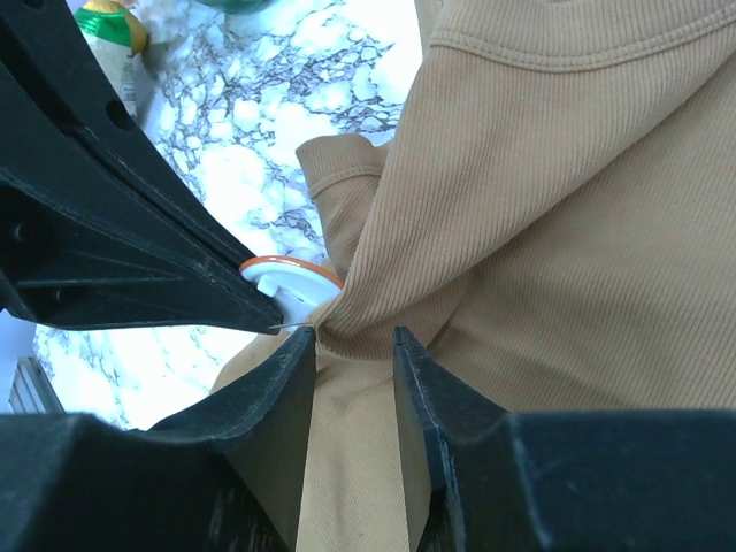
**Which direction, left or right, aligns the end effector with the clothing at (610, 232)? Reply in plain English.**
Right, I think.

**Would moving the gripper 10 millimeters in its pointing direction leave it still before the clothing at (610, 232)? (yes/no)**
yes

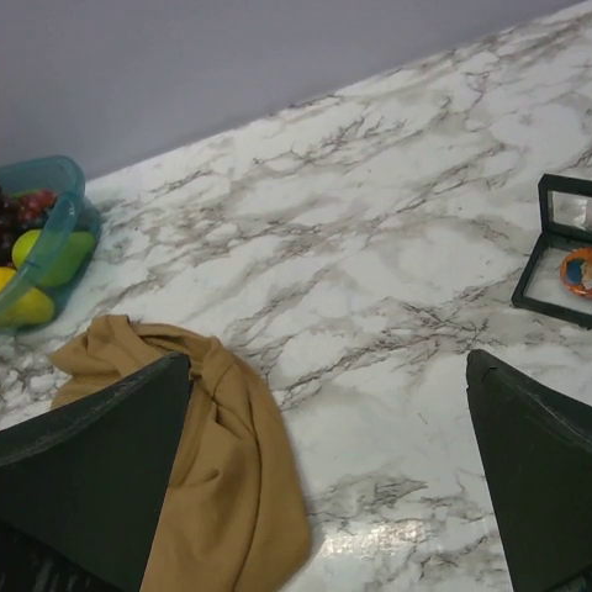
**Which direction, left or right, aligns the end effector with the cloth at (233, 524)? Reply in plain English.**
Left, I think.

